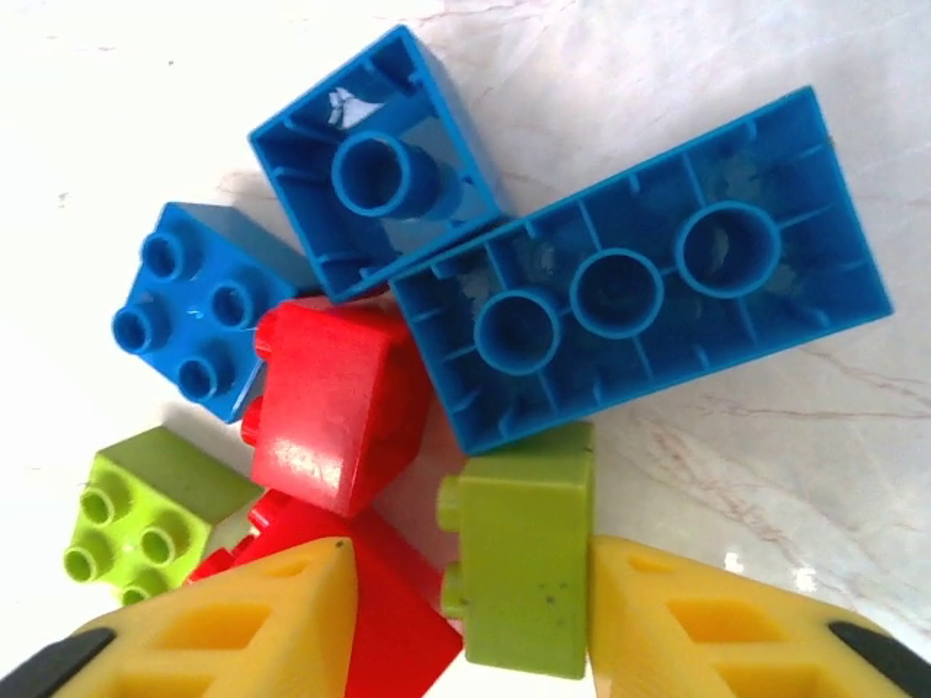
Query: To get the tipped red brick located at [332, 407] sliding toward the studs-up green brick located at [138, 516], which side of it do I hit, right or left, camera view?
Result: right
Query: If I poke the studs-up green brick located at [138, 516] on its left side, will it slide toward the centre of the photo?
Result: yes
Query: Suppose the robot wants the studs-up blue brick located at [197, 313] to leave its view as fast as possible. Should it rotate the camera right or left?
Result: right
